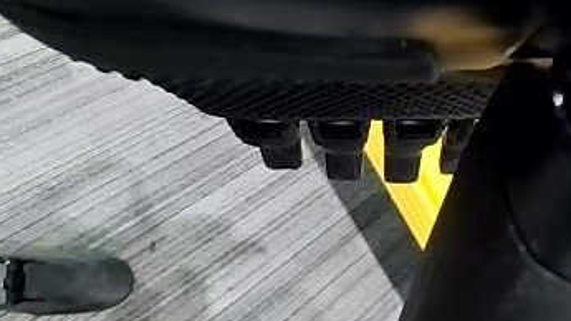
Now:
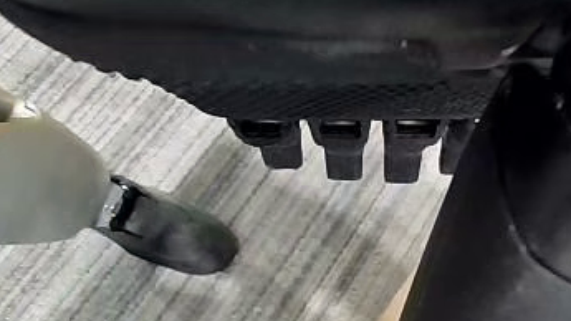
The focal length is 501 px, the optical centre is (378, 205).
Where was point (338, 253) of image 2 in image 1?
out of view
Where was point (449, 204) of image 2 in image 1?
on the gripper
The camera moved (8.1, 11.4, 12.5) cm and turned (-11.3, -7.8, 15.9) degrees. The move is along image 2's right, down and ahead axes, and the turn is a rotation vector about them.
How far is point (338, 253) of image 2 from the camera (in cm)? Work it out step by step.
Same point in image 1: out of view, so can't triangulate
Estimated depth: about 53.7 cm
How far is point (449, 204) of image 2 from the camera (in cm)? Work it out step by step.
Same point in image 1: it moves with the camera, so can't triangulate
Estimated depth: about 7.0 cm
